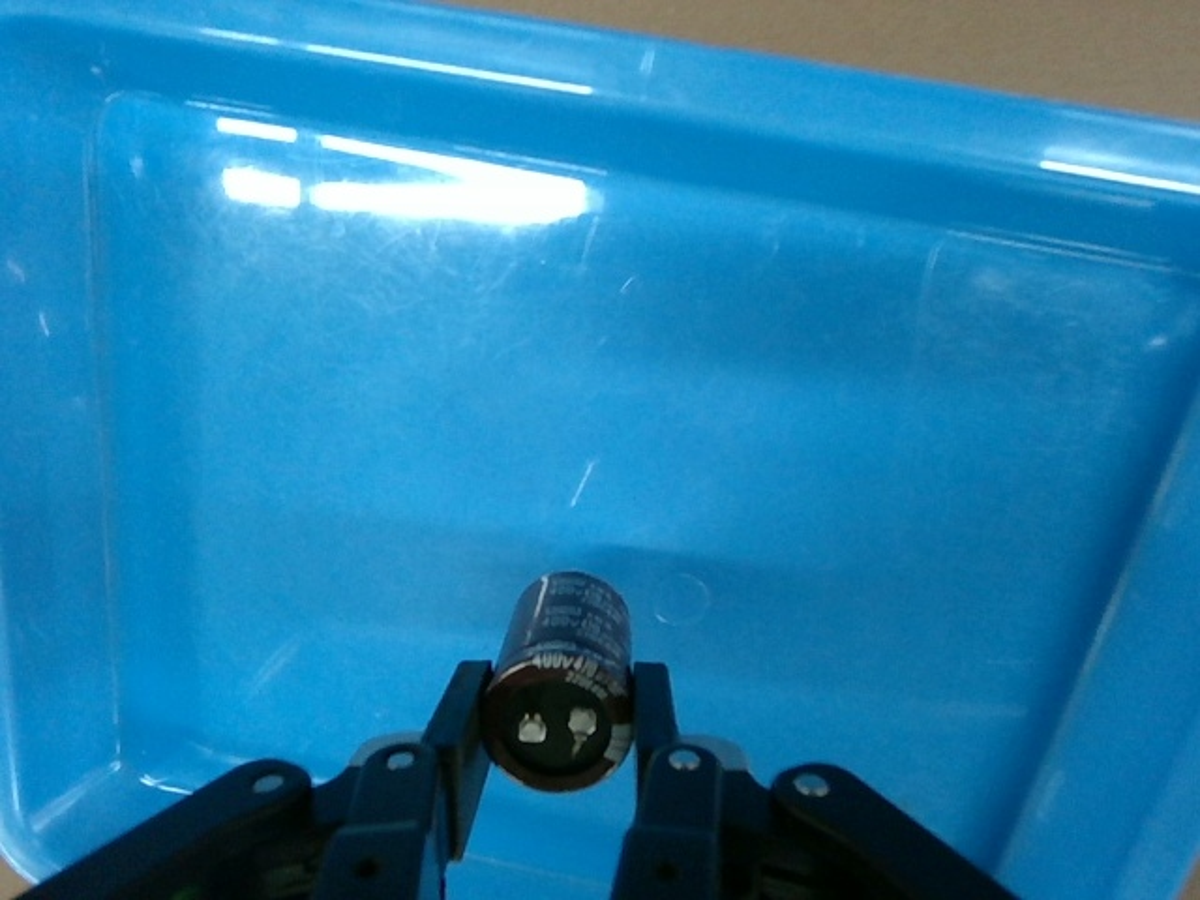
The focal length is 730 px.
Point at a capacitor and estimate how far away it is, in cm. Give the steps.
Location: (559, 692)
Endpoints: (492, 681), (630, 681)
Span in pixels = 630 - 492 = 138 px
Physical span ~ 2.7 cm
Depth = focal length * physical span / span in pixels = 730 * 2.7 / 138 = 14.3 cm
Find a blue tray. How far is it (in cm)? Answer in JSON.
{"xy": [405, 310], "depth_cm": 19.0}
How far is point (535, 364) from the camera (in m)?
0.191
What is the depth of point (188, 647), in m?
0.226
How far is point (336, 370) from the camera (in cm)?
19.6
